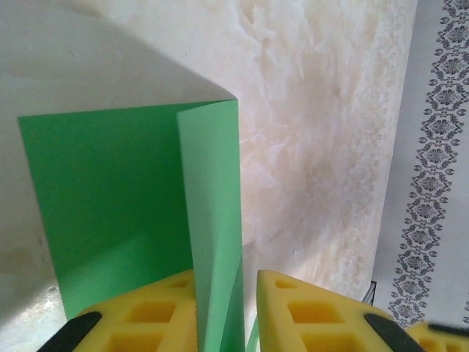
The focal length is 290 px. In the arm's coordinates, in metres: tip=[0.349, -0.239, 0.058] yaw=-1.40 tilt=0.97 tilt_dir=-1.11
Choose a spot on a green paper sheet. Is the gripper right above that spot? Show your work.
Green paper sheet: pixel (118, 198)
Going straight down, the gripper lands at: (149, 249)
Offset right in the image ≈ -0.013 m
Offset up in the image ≈ 0.025 m
Image right, in the arm's axes = (cos(yaw), sin(yaw)) = (cos(-1.40), sin(-1.40)) = (0.170, -0.985)
Image up, in the arm's axes = (-sin(yaw), cos(yaw)) = (0.985, 0.170)
Move = offset right · image right + offset up · image up = -0.013 · (0.170, -0.985) + 0.025 · (0.985, 0.170) = (0.022, 0.017) m
Target = tip + move = (0.349, -0.239) + (0.022, 0.017) = (0.371, -0.222) m
Distance to move = √(0.022² + 0.017²) = 0.028 m
Lined up (within 0.02 m)? 0.028 ≥ 0.02, so no
